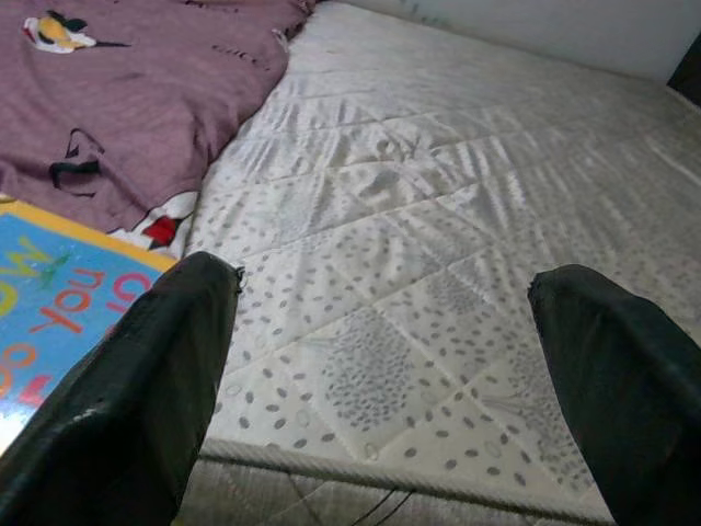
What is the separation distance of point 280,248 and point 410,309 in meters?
0.129

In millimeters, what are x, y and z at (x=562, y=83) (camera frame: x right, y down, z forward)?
(534, -445, 1125)

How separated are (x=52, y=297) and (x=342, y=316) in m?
0.204

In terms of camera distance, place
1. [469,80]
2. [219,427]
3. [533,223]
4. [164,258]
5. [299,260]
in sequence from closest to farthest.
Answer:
[219,427]
[164,258]
[299,260]
[533,223]
[469,80]

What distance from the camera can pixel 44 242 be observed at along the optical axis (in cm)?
31.7

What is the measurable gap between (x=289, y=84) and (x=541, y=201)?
16.65 inches

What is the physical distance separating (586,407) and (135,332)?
7.7cm

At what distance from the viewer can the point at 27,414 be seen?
0.787 feet

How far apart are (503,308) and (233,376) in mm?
249

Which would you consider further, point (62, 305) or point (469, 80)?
point (469, 80)

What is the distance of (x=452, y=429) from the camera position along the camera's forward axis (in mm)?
306

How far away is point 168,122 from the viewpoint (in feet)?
1.512

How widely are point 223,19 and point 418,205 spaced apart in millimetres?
567

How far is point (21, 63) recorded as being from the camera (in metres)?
0.520

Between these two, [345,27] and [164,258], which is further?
[345,27]

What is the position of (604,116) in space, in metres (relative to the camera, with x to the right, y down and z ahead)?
(0.556, -0.315, 0.978)

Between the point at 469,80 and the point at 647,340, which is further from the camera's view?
the point at 469,80

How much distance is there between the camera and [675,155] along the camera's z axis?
89.0 centimetres

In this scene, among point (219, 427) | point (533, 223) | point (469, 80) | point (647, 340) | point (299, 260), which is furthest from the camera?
point (469, 80)

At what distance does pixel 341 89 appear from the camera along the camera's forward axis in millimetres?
746

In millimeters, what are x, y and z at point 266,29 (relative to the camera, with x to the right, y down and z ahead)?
(-156, -421, 808)

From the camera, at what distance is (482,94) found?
90.2cm

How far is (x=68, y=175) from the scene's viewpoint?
37.7cm
